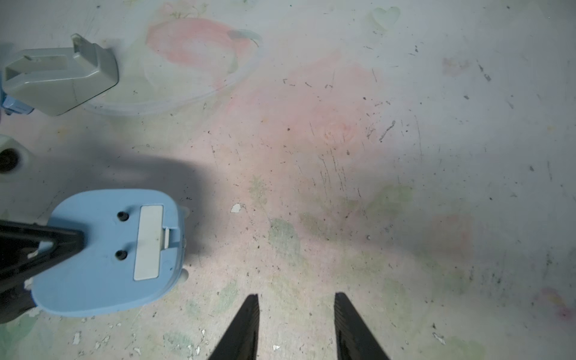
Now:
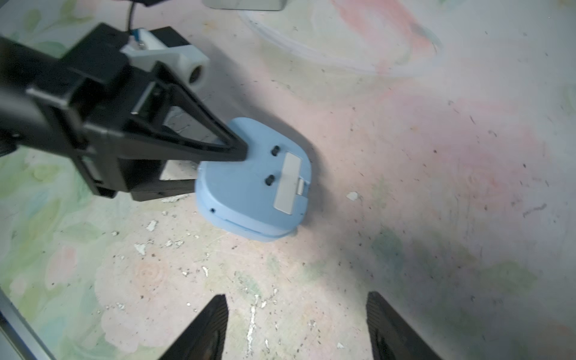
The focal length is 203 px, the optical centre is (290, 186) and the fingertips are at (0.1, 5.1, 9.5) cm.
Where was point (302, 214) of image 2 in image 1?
[172, 268]
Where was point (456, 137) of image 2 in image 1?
[301, 107]
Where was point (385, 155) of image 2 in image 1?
[249, 157]
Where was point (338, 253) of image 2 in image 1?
[243, 266]
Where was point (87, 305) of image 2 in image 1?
out of view
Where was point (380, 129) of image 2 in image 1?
[237, 136]
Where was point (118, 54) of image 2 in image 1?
out of view
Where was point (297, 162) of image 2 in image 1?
[158, 212]
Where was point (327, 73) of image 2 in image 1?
[175, 114]
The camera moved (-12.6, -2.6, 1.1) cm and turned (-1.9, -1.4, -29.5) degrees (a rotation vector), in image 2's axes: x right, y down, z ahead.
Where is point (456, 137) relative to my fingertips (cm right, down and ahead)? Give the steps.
Match in image 1: (301, 107)
Lens distortion: small
Corrected for the turn = (301, 107) rotated by (1.9, 1.4, 29.5) degrees = (346, 116)
Shift in x = 346 − 456 = -110 px
Pixels from centre = 346 − 290 = 56 px
Depth = (focal length × move right − pixels from centre × move ahead) ÷ shift = (203 × (-12.6) − 56 × 1.1) ÷ (-110) = (-2557.8 − 61.6) ÷ (-110) = -2619.4 ÷ (-110) = 23.8 cm
Right of the camera ≈ 19.5 cm
Down from the camera ≈ -5.4 cm
Offset = (right, down, depth) − fingertips = (19.5, -5.4, 23.8) − (0.1, 5.1, 9.5) = (19.4, -10.5, 14.3) cm
Between the fingers? no
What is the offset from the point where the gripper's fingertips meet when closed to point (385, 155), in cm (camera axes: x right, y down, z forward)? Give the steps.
Match in image 1: (249, 157)
Lens distortion: small
Corrected for the turn = (249, 157) rotated by (1.9, 1.4, 29.5) degrees = (275, 135)
Shift in x = 275 − 385 = -110 px
Pixels from centre = 275 − 290 = -15 px
Depth = (focal length × move right − pixels from centre × move ahead) ÷ shift = (203 × (-12.6) − (-15) × 1.1) ÷ (-110) = (-2557.8 − (-16.5)) ÷ (-110) = -2541.3 ÷ (-110) = 23.1 cm
Right of the camera ≈ 10.8 cm
Down from the camera ≈ -3.3 cm
Offset = (right, down, depth) − fingertips = (10.8, -3.3, 23.1) − (0.1, 5.1, 9.5) = (10.7, -8.4, 13.6) cm
Between the fingers? no
